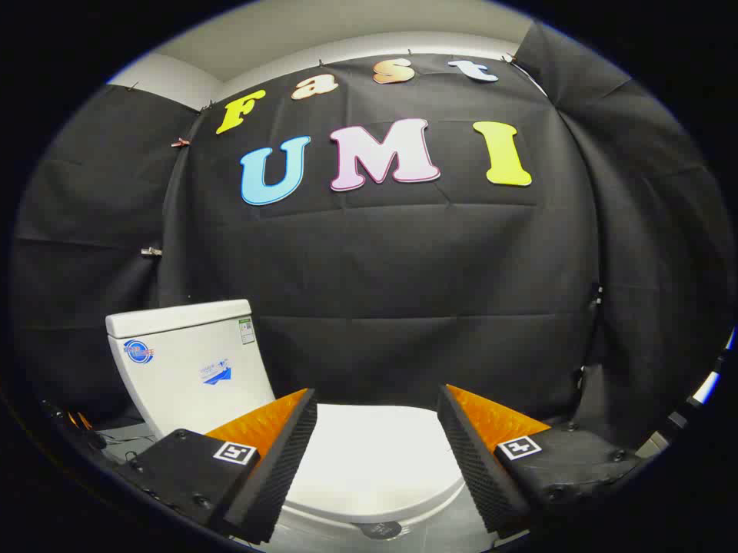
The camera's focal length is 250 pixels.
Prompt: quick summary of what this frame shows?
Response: A fisheye view past two gripper fingers toward a white toilet with its lid down, in front of a black cloth backdrop with colourful letters spelling Fast UMI.

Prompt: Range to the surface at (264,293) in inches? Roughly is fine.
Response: 34

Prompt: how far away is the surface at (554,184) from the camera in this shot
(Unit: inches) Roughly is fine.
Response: 24

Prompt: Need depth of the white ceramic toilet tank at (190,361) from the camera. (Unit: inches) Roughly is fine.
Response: 15

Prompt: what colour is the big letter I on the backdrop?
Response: Yellow

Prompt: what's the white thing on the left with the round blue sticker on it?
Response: It's a toilet tank.

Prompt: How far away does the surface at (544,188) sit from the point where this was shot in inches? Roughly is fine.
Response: 24

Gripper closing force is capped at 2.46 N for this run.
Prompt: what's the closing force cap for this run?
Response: 2.46 N

